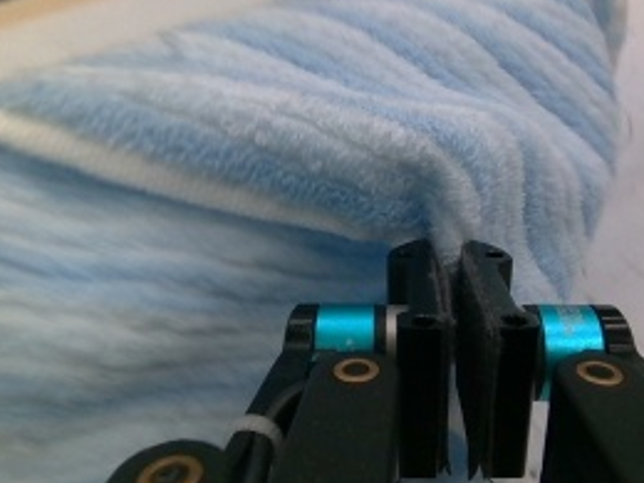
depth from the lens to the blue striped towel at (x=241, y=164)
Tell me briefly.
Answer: Depth: 10.9cm.
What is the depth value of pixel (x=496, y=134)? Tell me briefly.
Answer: Approximately 11.5cm.
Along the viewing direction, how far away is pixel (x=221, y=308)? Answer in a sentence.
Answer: The depth is 12.4cm.
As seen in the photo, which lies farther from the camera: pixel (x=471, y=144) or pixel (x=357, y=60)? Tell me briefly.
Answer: Probably pixel (x=357, y=60).
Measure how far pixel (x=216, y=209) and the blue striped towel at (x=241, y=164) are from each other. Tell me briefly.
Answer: Roughly 1.7cm.
